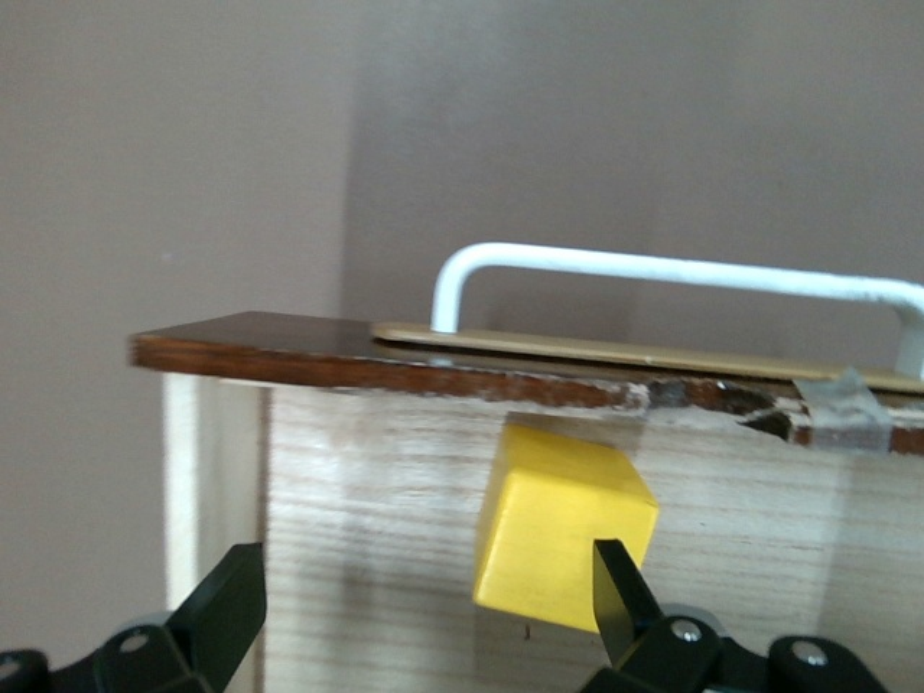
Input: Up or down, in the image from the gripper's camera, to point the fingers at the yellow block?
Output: Up.
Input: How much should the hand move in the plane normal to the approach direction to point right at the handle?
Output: Right 0.11 m, up 0.08 m.
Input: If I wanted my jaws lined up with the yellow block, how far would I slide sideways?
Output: Right 0.04 m.
